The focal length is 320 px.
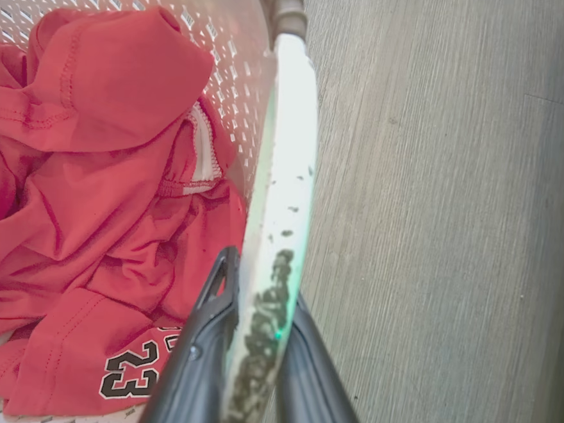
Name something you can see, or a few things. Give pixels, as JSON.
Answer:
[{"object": "handle", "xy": [263, 280]}]

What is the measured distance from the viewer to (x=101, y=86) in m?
0.127

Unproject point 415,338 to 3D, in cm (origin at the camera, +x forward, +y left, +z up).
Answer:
(23.3, -9.3, -8.9)

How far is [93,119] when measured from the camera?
137 millimetres

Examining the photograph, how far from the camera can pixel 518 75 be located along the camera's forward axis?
0.875 feet

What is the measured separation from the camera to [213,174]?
7.11 inches

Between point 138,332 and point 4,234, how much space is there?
0.279 ft

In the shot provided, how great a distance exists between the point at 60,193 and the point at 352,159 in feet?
0.653

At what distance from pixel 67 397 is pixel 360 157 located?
0.237m

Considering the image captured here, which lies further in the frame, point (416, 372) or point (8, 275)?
point (416, 372)

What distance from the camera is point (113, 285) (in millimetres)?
162

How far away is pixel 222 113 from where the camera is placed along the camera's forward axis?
0.177m

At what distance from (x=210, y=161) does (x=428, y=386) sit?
21.2 cm

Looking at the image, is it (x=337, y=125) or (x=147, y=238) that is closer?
(x=147, y=238)

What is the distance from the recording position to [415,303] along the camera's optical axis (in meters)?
0.237

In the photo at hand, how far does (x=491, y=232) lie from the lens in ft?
0.808

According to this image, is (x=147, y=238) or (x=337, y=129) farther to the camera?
(x=337, y=129)

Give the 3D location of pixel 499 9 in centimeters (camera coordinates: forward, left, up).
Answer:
(27.6, -18.4, 17.1)
